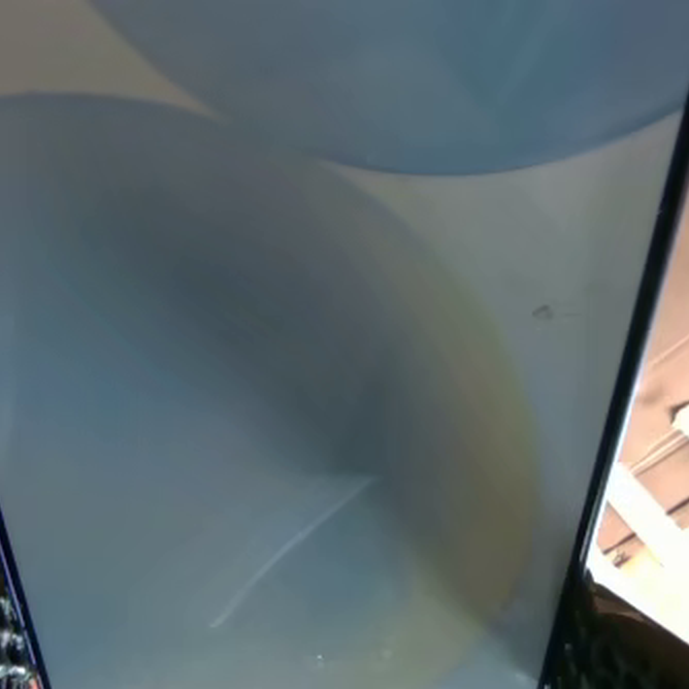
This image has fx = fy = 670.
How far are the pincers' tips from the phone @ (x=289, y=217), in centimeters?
5.7 centimeters.

